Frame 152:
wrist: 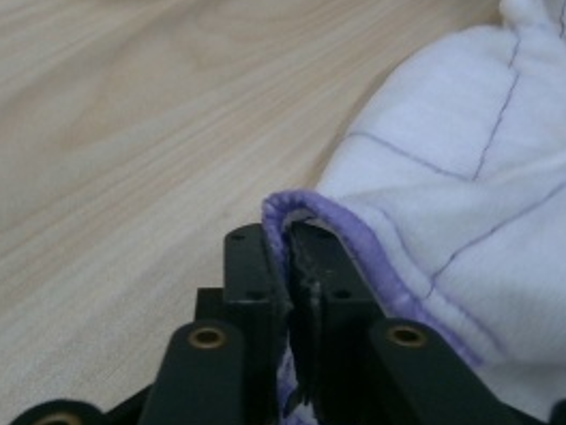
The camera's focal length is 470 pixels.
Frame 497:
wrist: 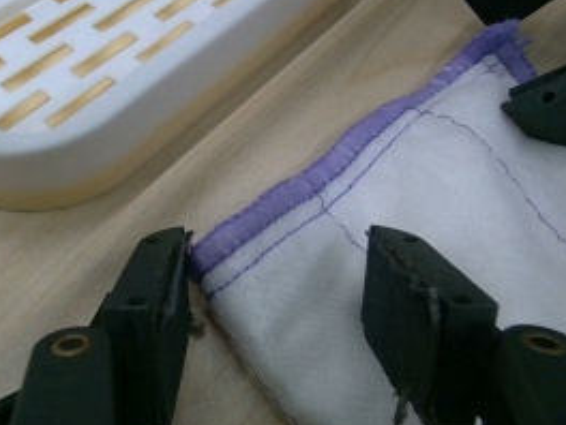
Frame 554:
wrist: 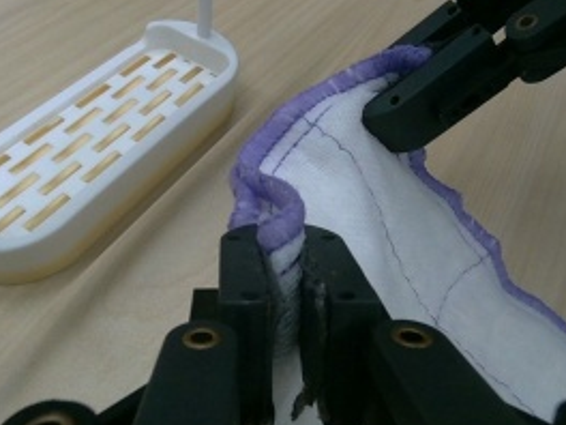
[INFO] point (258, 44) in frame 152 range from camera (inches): 7.0
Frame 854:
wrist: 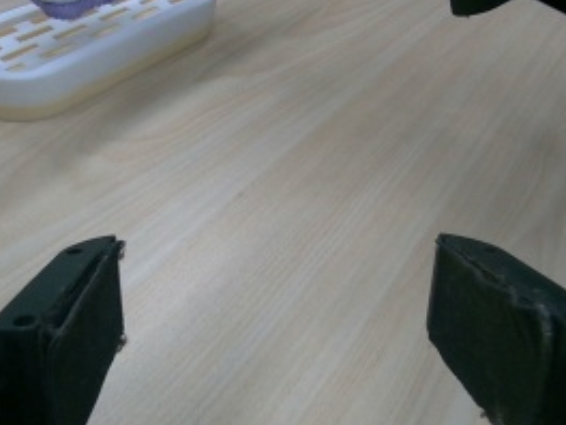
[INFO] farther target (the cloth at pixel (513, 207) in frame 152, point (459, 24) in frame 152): point (459, 24) in frame 152
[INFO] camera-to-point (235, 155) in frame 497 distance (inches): 5.2
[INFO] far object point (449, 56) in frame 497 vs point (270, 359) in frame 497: point (449, 56) in frame 497
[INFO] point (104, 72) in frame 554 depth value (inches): 9.2
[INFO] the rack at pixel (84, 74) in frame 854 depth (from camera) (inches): 8.7
